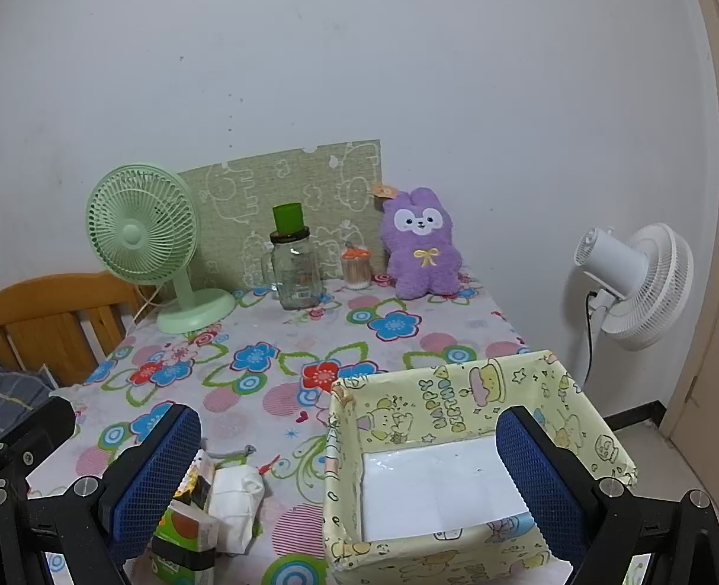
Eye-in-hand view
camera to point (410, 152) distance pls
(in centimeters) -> That's 69.6 centimetres.
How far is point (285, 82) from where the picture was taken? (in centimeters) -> 63.1 centimetres from the camera.
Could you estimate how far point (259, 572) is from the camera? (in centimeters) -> Somewhere near 21.8 centimetres.
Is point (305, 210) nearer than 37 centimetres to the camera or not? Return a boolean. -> False
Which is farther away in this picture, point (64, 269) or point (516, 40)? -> That's point (64, 269).
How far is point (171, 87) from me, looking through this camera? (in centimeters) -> The depth is 61.3 centimetres.
